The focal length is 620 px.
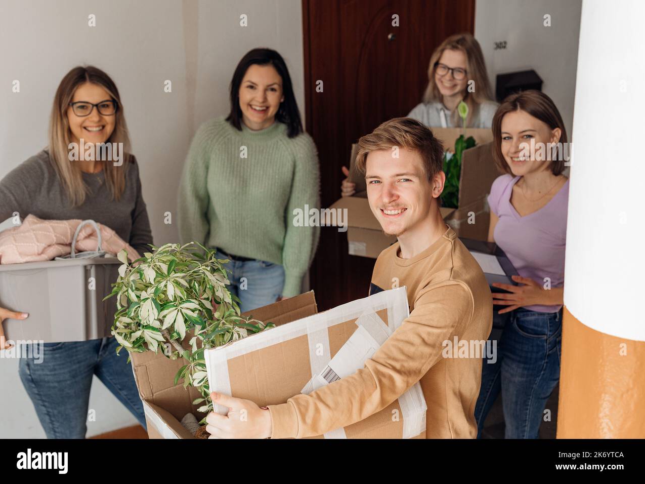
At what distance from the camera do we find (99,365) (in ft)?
6.50

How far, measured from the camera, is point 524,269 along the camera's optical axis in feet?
6.46

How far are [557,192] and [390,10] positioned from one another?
5.68 feet

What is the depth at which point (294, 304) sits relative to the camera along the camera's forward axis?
4.58ft

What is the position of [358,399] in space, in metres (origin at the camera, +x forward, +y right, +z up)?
(1.09, 0.06, -0.28)

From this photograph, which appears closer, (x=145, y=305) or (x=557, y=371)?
(x=145, y=305)

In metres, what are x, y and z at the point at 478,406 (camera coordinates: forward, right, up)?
(2.06, 0.52, -0.55)

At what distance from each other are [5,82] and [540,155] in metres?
1.93

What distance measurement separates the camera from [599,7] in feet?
3.61

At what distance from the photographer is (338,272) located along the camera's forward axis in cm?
338

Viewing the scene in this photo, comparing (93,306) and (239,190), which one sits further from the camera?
(239,190)

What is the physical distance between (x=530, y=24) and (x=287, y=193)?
2115 mm

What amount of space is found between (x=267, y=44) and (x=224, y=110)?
1.28ft

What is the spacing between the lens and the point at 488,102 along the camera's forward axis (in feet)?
8.99

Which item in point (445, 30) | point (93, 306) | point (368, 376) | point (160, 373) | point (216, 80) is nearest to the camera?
point (368, 376)

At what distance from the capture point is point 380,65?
327 centimetres

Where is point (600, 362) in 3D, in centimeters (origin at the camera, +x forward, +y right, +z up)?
(120, 54, -23)

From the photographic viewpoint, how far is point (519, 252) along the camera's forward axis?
1.97 meters

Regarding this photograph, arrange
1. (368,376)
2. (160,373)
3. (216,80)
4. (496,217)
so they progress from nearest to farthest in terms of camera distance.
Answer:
(368,376)
(160,373)
(496,217)
(216,80)

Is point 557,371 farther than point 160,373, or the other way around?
point 557,371

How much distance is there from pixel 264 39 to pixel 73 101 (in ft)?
3.75

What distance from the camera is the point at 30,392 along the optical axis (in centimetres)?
196
